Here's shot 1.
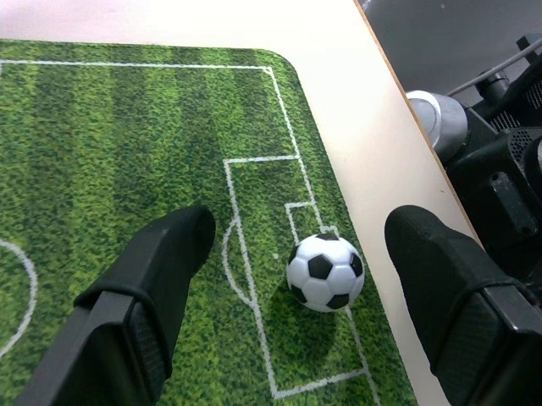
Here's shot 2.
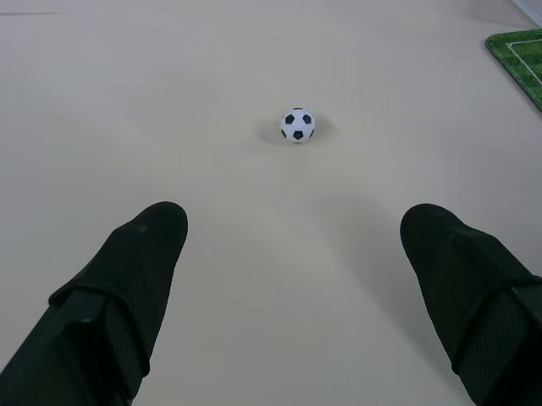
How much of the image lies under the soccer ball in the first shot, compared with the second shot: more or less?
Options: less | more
less
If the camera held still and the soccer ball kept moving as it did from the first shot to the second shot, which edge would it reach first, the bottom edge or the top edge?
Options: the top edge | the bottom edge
the top edge
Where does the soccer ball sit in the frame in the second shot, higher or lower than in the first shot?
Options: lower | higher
higher
